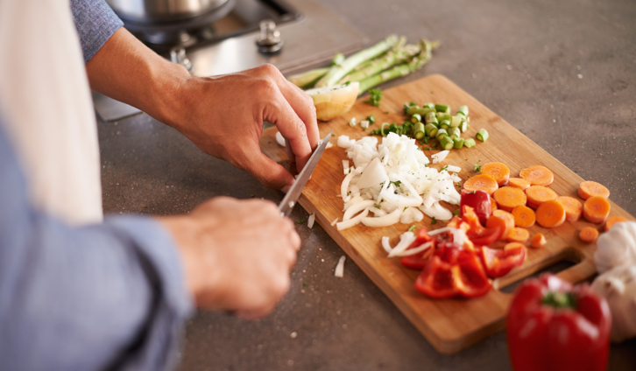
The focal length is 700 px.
Question: need width of the asparagus spear at (356, 61)
Measure in metres. Digits only.
Answer: 0.014

Question: What's the z-distance of the kitchen knife from the camera? Measure in metres. Digits only.
Answer: 0.683

Question: What's the range from the camera to the asparagus spear at (356, 61)? Measure in metres. Digits only.
Answer: 0.913

